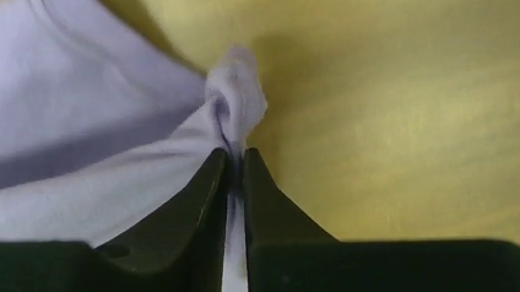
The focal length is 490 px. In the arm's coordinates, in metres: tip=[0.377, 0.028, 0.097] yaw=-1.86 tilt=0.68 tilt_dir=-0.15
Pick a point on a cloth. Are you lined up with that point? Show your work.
Cloth: pixel (20, 115)
Spot straight below the gripper: (261, 106)
Error right in the image ≈ -0.115 m
Error up in the image ≈ -0.005 m
Image right, in the arm's axes = (cos(yaw), sin(yaw)) = (cos(-1.86), sin(-1.86)) = (-0.285, -0.958)
Image up, in the arm's axes = (-sin(yaw), cos(yaw)) = (0.958, -0.285)
Move = error right × image right + error up × image up = -0.115 × (-0.285, -0.958) + (-0.005) × (0.958, -0.285) = (0.028, 0.112) m
New position = tip + move = (0.377, 0.028) + (0.028, 0.112) = (0.405, 0.140) m
Distance to move = √(0.028² + 0.112²) = 0.115 m
Lined up (within 0.02 m)? 0.115 ≥ 0.02, so no
